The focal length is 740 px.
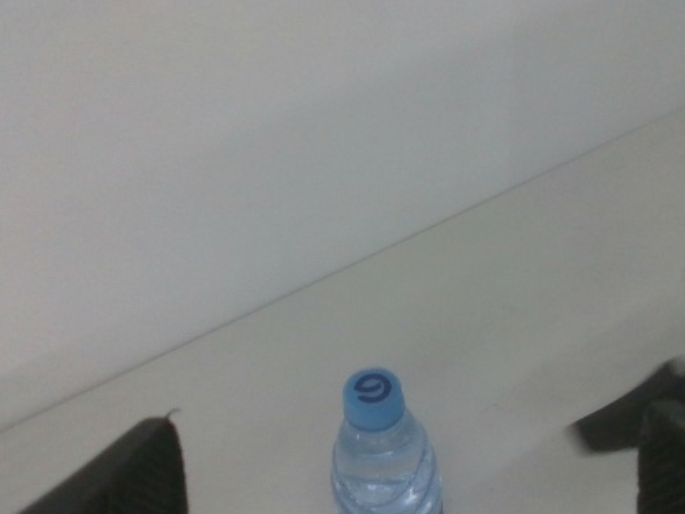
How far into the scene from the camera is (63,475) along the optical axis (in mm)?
580

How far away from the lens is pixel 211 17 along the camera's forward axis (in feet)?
1.703

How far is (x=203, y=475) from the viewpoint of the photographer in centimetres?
56.0

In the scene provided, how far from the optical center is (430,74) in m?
0.639

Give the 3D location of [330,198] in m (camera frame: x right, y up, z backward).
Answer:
(-0.011, 0.051, -0.658)

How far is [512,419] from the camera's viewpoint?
0.552 metres

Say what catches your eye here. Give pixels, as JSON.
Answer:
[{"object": "water bottle", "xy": [389, 468]}]

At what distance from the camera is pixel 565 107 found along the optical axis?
29.43 inches

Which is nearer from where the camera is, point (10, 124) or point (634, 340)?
point (10, 124)

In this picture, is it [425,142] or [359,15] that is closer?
[359,15]

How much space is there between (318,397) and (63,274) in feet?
0.701

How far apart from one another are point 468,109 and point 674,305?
0.251 meters

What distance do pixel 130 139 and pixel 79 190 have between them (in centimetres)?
5.1

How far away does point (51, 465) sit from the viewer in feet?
1.934

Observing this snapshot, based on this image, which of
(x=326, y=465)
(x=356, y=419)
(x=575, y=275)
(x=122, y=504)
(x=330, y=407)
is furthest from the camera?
(x=575, y=275)

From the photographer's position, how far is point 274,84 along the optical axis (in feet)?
1.869

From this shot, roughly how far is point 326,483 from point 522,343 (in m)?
0.198

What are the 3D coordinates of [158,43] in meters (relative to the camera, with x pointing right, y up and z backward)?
(-0.121, 0.142, -0.511)
